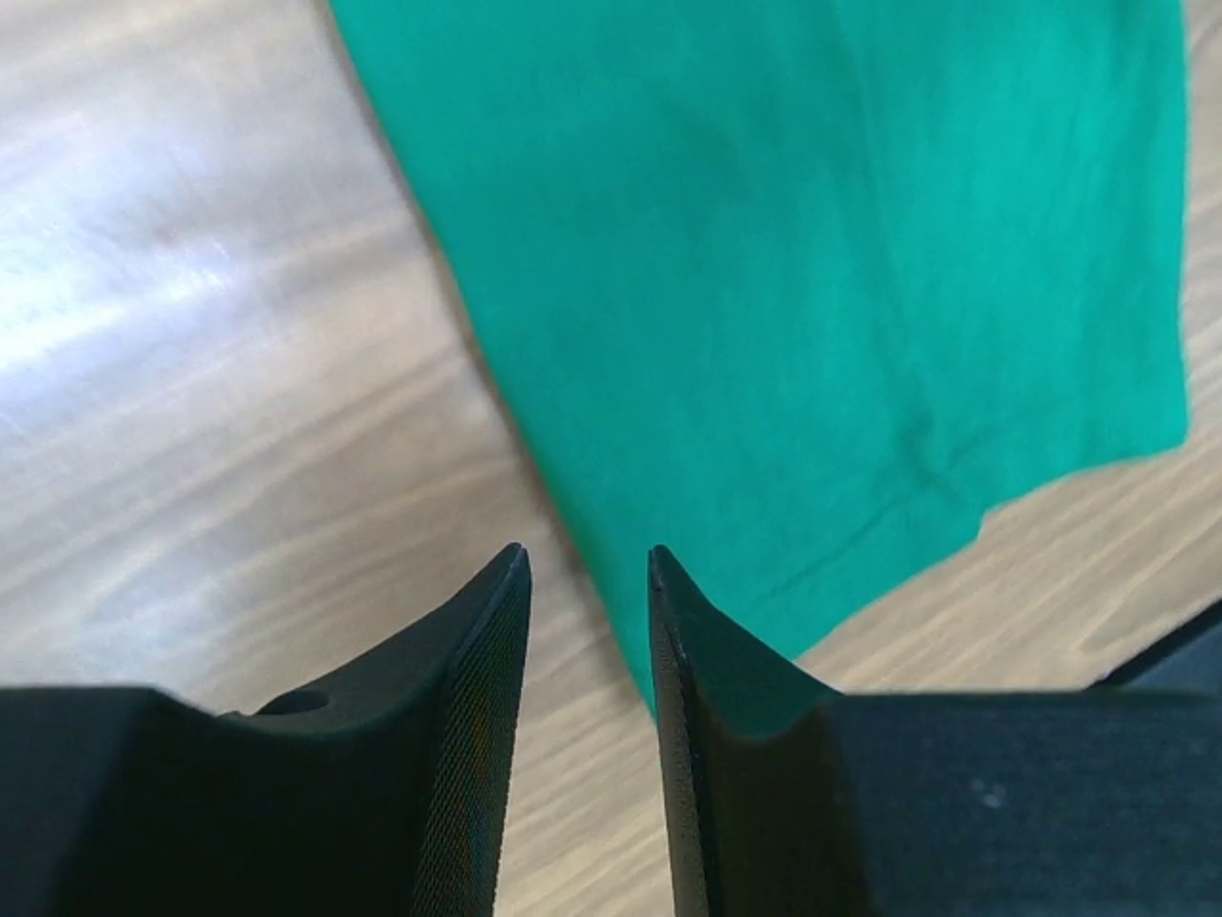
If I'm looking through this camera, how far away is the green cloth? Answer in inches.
Seen from the camera, the green cloth lies at a depth of 7.3 in.
